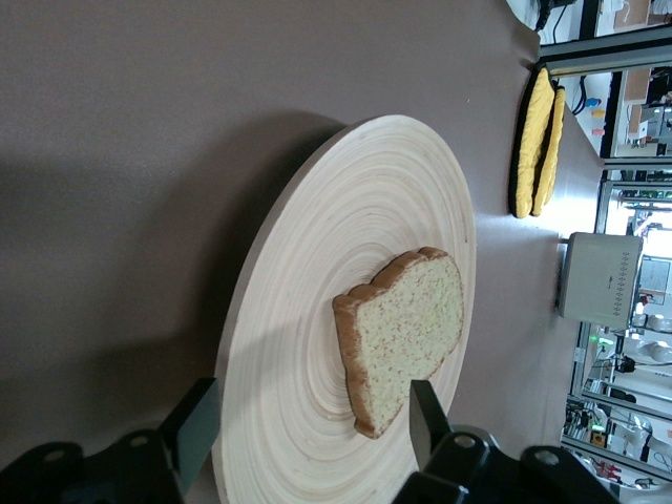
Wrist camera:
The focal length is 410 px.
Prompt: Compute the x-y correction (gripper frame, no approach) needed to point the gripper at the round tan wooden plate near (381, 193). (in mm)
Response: Right 40 millimetres and up 95 millimetres

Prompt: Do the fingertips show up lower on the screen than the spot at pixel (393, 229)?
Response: Yes

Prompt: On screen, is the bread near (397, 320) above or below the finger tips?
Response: Above

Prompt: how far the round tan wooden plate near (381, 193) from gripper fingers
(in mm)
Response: 167 millimetres

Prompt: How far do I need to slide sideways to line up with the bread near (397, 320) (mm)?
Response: Right 54 millimetres

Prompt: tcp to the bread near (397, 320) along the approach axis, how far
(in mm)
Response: 148 millimetres

